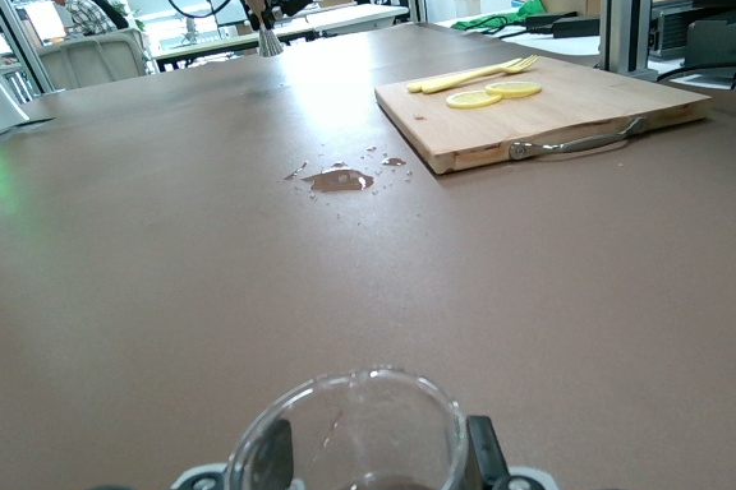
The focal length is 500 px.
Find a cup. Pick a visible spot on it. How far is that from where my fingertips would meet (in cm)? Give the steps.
Where the fingertips would meet: at (379, 438), depth ≈ 16.4 cm
Cup: at (348, 472), depth ≈ 15.3 cm
Forward = object depth - fingertip depth = 15.3 - 16.4 = -1.1 cm
Right of the fingertips ≈ -0.9 cm
Down from the fingertips ≈ 0.7 cm
Total distance = √(forward² + right² + down²) = √((-1.1)² + (-0.9)² + 0.7²) = 1.6 cm
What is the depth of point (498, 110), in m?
0.465
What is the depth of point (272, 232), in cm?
34.2
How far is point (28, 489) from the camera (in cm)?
17.8
